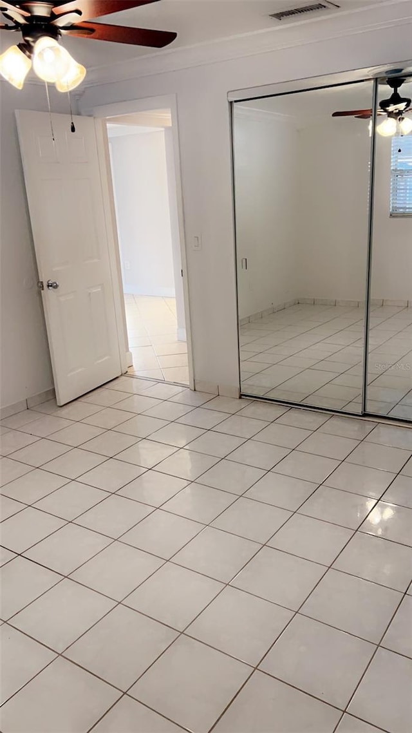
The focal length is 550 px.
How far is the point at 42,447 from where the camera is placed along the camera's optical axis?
3.52 metres

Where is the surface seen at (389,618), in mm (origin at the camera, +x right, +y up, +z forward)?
(666, -914, 1985)

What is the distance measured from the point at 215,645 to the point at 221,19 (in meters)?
3.09

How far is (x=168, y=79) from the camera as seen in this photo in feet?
12.5

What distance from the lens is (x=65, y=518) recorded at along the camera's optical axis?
2.72 m

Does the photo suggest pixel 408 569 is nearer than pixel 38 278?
Yes

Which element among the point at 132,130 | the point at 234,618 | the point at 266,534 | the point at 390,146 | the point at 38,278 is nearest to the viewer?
the point at 234,618

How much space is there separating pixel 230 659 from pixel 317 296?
2646mm

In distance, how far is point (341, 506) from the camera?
2.68m

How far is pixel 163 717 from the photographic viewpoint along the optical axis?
1663 millimetres

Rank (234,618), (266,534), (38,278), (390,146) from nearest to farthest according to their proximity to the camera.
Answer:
1. (234,618)
2. (266,534)
3. (390,146)
4. (38,278)

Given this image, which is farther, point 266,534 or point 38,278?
point 38,278

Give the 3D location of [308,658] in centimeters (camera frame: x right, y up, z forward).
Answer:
(34, -98, 184)

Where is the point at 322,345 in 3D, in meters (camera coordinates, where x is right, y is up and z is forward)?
(0.85, 0.15, 4.01)

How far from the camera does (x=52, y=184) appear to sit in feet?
12.8

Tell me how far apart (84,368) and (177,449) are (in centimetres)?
134

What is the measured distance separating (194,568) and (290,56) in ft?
9.66

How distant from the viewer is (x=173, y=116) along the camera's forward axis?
3854 millimetres

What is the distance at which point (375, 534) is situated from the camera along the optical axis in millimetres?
2445

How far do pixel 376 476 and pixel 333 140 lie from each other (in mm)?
2124

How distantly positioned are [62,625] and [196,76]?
11.1 ft

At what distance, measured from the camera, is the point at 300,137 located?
3641 millimetres

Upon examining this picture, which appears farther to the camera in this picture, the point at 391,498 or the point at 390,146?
the point at 390,146
